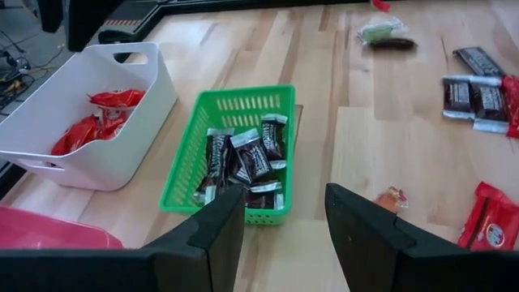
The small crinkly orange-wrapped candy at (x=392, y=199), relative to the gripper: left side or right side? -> right
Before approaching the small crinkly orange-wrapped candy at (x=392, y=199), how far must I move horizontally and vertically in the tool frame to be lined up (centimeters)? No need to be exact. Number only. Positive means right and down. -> [11, 7]
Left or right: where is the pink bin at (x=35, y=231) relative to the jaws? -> left
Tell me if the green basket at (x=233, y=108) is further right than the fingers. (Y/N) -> N
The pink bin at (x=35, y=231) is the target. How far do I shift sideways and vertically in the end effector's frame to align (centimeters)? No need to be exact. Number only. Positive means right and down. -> [-25, 12]
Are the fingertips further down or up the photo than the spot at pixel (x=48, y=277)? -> up
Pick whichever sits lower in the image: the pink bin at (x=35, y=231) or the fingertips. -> the pink bin at (x=35, y=231)
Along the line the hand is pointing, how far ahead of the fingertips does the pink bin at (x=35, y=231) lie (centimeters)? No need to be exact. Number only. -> 13
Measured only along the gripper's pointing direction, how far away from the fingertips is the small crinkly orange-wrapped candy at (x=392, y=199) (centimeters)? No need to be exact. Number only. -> 11
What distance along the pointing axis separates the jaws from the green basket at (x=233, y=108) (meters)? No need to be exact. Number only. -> 0.22
